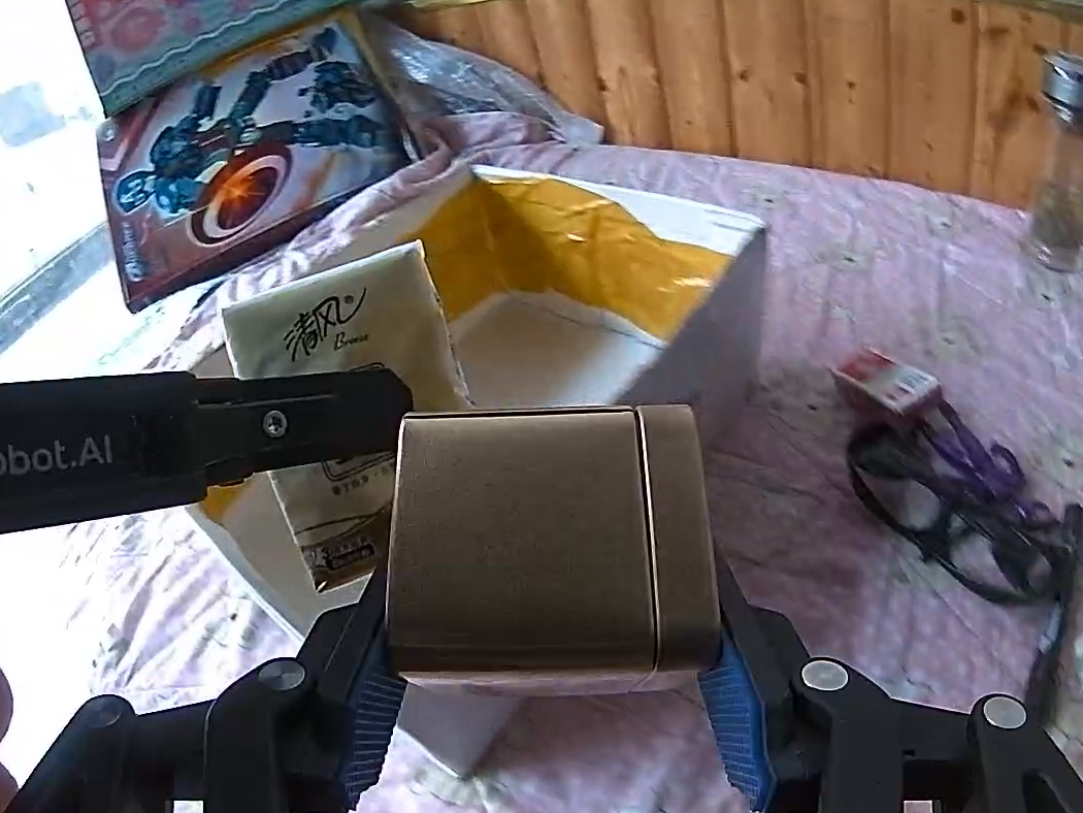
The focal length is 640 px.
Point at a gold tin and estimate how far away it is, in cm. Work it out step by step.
Location: (552, 534)
Opposite edges: (389, 558), (713, 545)
Size in the image = √((713 - 389)² + (558 - 545)²) = 324 px
Physical size ≈ 5.1 cm
Distance = focal length · physical size / size in the image = 640 · 5.1 / 324 = 10.1 cm
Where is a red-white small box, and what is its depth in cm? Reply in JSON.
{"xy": [886, 386], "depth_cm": 34.0}
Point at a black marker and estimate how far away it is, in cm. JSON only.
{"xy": [1056, 625], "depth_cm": 21.6}
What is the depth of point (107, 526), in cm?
42.3
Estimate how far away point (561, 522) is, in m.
0.098
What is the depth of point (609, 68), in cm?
71.3
